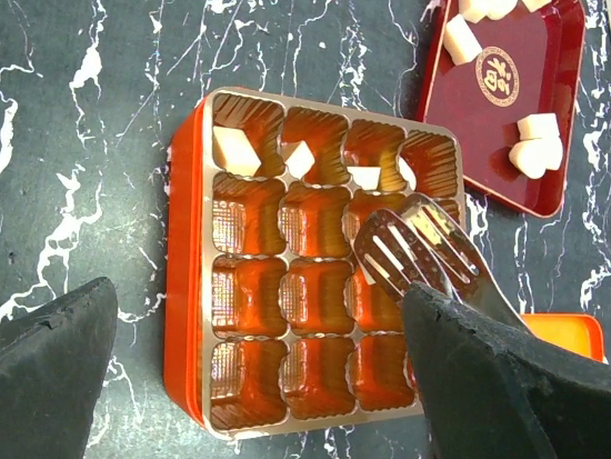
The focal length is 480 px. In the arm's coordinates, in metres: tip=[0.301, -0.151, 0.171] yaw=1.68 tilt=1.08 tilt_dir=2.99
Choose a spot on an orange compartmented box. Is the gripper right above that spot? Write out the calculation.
Orange compartmented box: at (286, 341)
Spot straight below the gripper: (150, 296)
Gap right in the picture ≈ 0.057 m
Gap up in the picture ≈ -0.022 m
Picture right, in the arm's axes = (cos(yaw), sin(yaw)) = (cos(1.68), sin(1.68)) = (-0.109, 0.994)
Picture up, in the arm's axes = (-sin(yaw), cos(yaw)) = (-0.994, -0.109)
Move = gap right * picture right + gap up * picture up = 0.057 * (-0.109, 0.994) + (-0.022) * (-0.994, -0.109) = (0.016, 0.059) m
New position = tip + move = (0.301, -0.151) + (0.016, 0.059) = (0.317, -0.092) m
Distance to move = sqrt(0.016^2 + 0.059^2) = 0.061 m
Lined up (within 0.02 m)? 0.061 >= 0.02, so no
